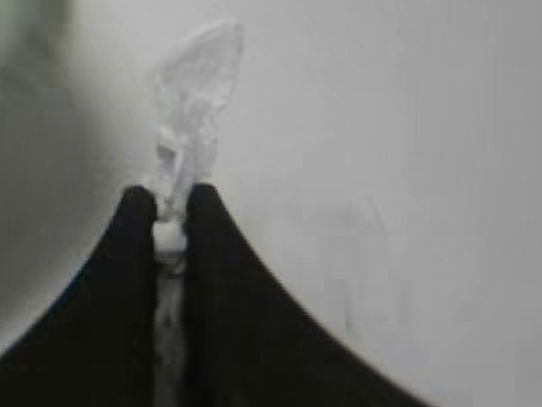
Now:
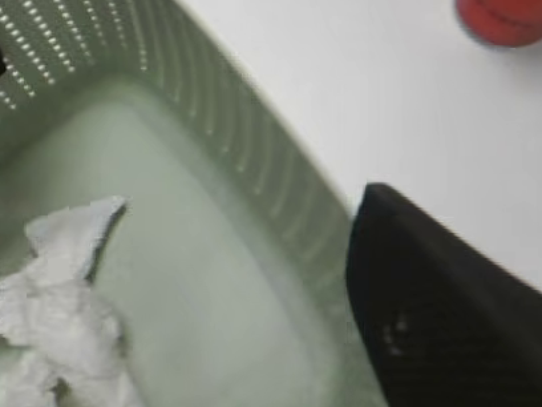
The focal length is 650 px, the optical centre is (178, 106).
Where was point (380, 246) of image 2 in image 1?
on the gripper
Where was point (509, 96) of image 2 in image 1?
out of view
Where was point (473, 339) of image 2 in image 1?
on the gripper
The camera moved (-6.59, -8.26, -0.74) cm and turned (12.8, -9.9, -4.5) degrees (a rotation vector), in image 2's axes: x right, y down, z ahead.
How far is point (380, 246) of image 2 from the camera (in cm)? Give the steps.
In image 1: it moves with the camera, so can't triangulate
Depth by eye: about 10.6 cm
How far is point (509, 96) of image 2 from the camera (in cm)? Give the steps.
In image 1: out of view, so can't triangulate
Depth by eye: about 33.2 cm
